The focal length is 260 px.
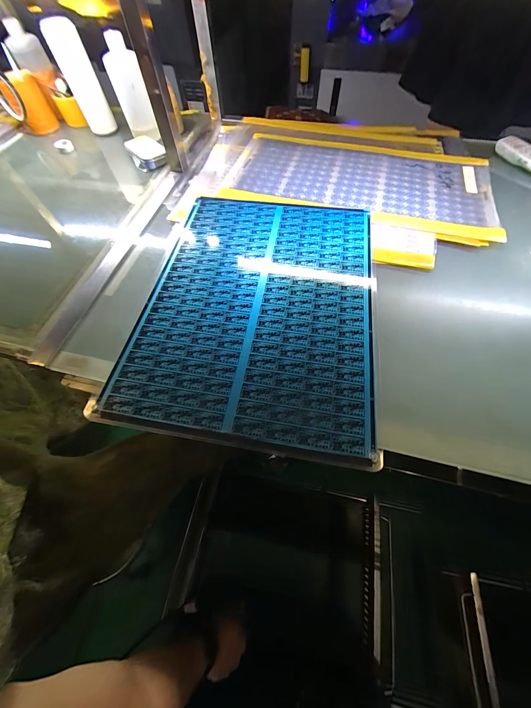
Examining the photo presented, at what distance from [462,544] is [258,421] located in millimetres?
758

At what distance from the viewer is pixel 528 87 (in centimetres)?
94.1

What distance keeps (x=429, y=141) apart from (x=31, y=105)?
3.002ft

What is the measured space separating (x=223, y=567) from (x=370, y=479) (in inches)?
19.05

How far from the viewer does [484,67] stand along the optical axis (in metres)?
0.91

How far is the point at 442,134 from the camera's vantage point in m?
0.61

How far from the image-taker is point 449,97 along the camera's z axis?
3.325 feet

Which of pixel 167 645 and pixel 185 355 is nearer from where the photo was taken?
pixel 185 355

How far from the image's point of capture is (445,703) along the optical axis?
563 millimetres

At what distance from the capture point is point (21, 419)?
0.54 m

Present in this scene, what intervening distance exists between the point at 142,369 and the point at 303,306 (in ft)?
0.79

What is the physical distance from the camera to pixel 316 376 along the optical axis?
1.092 feet

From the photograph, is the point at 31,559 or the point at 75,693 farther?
the point at 31,559

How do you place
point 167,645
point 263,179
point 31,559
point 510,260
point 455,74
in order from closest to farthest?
point 31,559, point 167,645, point 263,179, point 510,260, point 455,74

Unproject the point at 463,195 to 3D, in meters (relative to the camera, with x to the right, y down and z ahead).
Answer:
(0.388, -0.311, 0.507)

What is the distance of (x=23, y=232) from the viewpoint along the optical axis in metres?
0.78

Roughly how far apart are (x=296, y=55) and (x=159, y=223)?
3.501 ft

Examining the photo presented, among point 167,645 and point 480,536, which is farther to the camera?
point 480,536

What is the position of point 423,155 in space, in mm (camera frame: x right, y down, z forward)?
(353, -444, 580)

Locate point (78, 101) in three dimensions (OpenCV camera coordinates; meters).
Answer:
(-0.406, -0.549, 0.563)

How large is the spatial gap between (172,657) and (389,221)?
31.31 inches

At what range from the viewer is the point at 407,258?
0.43 m

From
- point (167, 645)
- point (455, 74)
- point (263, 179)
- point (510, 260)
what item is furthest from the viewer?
point (455, 74)
